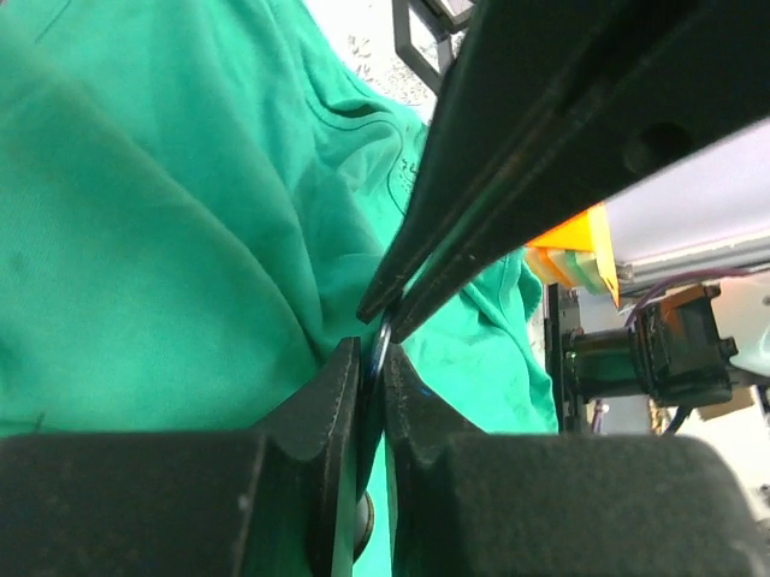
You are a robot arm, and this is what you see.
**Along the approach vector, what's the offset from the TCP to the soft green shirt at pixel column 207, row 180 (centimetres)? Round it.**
Close to 4 centimetres.

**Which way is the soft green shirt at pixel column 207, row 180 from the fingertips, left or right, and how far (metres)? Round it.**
It's 0.05 metres left.

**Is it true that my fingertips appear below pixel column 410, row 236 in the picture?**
Yes.

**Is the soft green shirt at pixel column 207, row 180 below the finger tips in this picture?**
No.

